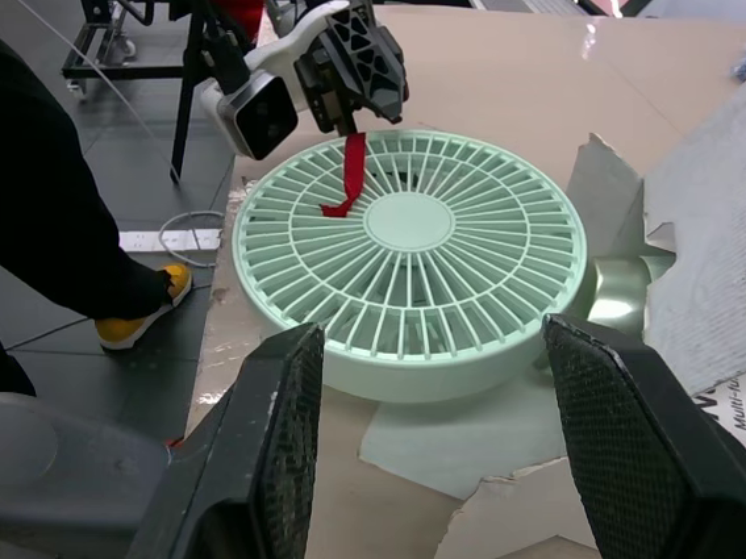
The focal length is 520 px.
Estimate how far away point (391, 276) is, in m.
0.20
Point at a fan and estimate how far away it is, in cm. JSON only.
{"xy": [412, 247], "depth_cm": 20.7}
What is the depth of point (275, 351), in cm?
8.2
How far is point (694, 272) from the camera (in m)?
0.16
